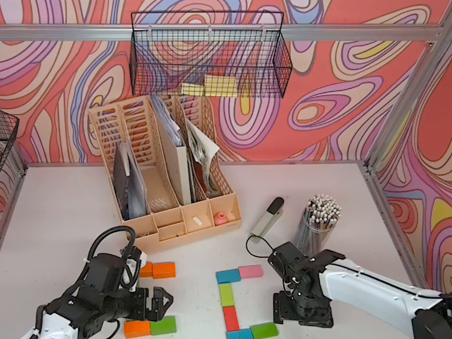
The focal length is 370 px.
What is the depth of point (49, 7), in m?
0.888
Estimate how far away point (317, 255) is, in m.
0.672
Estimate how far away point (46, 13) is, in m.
0.896
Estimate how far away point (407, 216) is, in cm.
110.2
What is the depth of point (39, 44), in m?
0.954
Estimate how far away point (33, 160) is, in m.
1.256
